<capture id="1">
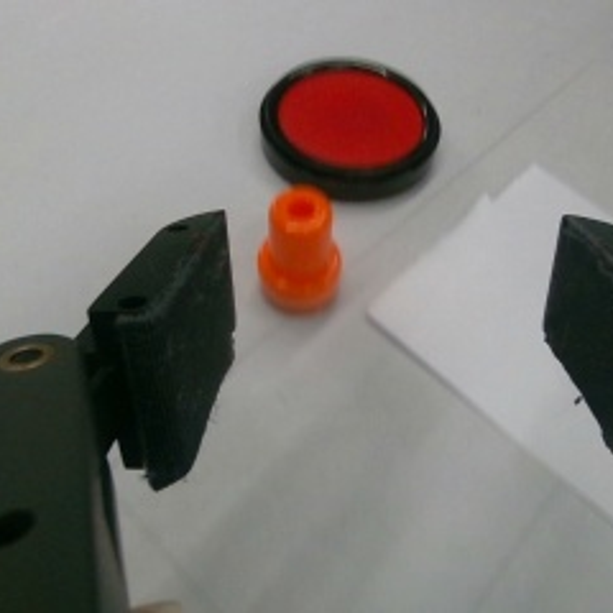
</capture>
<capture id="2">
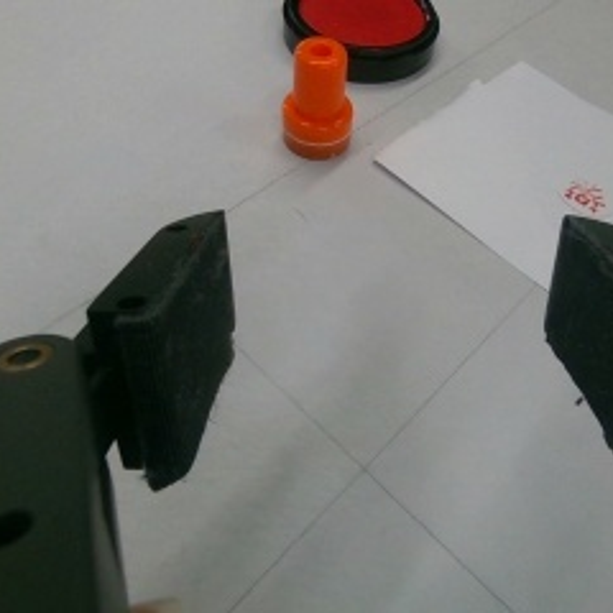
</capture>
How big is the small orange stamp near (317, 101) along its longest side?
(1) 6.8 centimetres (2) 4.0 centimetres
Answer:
2
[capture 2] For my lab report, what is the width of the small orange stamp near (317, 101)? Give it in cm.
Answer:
2.3 centimetres
